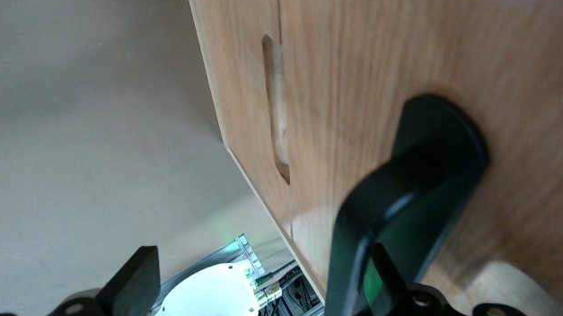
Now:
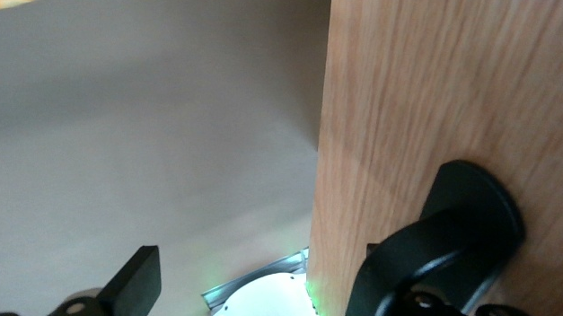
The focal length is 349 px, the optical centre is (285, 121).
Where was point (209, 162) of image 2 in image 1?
[95, 172]
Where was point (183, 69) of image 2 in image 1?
[18, 79]
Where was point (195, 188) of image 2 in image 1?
[88, 200]
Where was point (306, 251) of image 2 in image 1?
[246, 236]
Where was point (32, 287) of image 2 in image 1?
out of view
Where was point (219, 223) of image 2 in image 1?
[133, 229]
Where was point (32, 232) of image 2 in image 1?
out of view
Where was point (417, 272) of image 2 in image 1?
on the gripper
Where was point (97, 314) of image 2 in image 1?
on the gripper
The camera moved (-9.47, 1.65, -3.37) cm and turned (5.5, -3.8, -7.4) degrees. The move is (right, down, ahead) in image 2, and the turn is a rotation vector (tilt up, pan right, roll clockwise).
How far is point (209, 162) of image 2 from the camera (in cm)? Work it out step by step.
Same point in image 1: (95, 172)
Lens distortion: small
With the camera's turn undone = (95, 172) rotated by (-5.5, 3.8, 7.4) degrees = (114, 181)
Shift in x = 114 - 209 = -95 px
Pixels from centre = 114 - 285 = -171 px
Depth = (focal length · move right - pixels from centre · move ahead) / shift = (349 · (-9.47) - (-171) · (-3.37)) / (-95) = (-3305.03 - 576.27) / (-95) = -3881.3 / (-95) = 40.9 cm
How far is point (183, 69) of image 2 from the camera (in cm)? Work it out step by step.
Same point in image 1: (18, 79)
Lens distortion: small
With the camera's turn undone = (18, 79) rotated by (-5.5, 3.8, 7.4) degrees = (61, 83)
Shift in x = 61 - 183 = -122 px
Pixels from centre = 61 - 285 = -224 px
Depth = (focal length · move right - pixels from centre · move ahead) / shift = (349 · (-9.47) - (-224) · (-3.37)) / (-122) = (-3305.03 - 754.88) / (-122) = -4059.91 / (-122) = 33.3 cm
